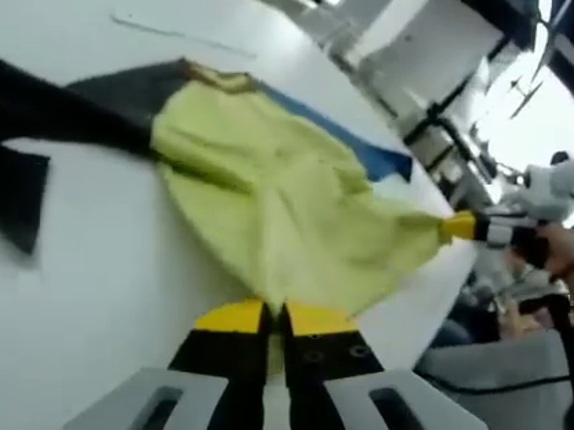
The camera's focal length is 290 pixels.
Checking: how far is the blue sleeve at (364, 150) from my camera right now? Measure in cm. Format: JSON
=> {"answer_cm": 54}
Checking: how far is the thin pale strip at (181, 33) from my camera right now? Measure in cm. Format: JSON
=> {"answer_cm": 40}
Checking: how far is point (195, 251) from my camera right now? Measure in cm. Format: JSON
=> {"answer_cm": 21}
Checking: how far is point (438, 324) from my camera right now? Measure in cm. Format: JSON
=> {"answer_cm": 35}
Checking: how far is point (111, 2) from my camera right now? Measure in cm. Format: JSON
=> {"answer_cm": 34}
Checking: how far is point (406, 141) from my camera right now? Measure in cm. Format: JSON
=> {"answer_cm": 102}
